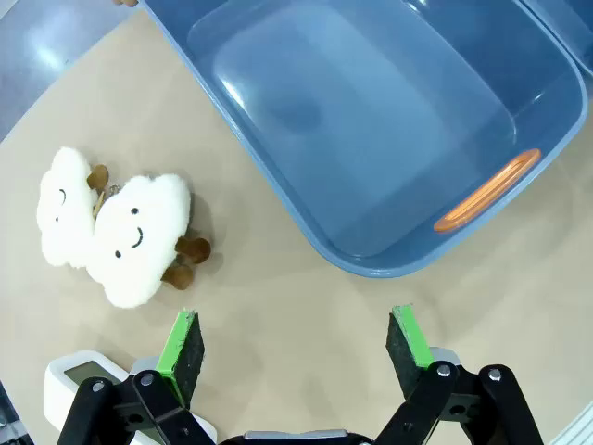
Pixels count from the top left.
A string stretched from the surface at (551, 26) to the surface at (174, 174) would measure 28.4 cm.
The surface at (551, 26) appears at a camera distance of 14.1 cm.
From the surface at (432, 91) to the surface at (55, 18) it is 197.2 cm.
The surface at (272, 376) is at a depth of 23.1 cm.
